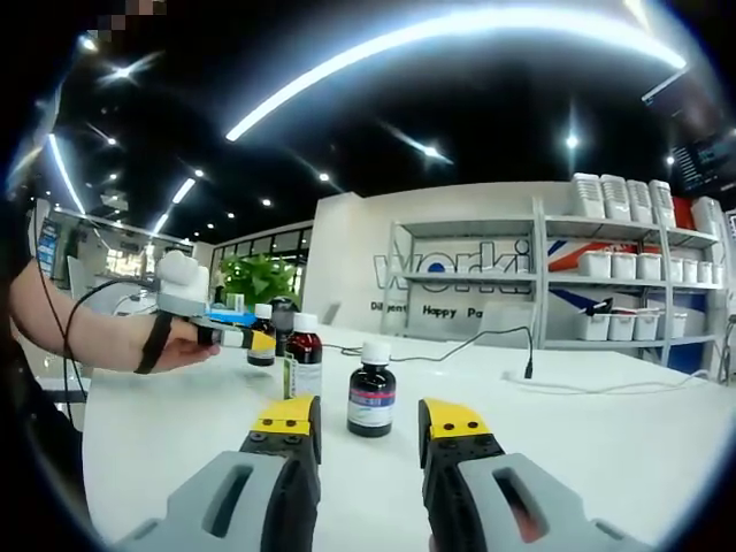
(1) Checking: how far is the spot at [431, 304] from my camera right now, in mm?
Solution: 2793 mm
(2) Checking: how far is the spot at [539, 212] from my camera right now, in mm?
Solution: 1782 mm
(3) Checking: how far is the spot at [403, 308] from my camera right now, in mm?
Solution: 2903 mm
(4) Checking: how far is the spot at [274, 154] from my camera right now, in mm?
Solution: 2912 mm
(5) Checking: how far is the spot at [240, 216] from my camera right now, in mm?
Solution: 4842 mm
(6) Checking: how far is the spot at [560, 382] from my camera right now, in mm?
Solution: 362 mm
